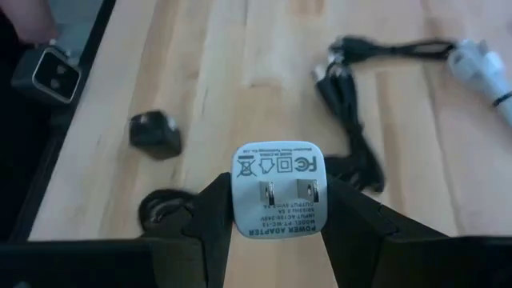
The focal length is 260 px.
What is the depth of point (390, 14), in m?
0.27
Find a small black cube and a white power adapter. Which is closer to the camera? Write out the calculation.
Small black cube: at (156, 133), depth ≈ 21.5 cm
White power adapter: at (276, 190), depth ≈ 8.6 cm
Comparison: 8.6 < 21.5
Closer to the camera: white power adapter
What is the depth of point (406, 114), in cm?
22.6
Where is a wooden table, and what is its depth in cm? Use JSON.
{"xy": [204, 73], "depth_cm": 27.9}
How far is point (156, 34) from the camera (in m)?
0.31
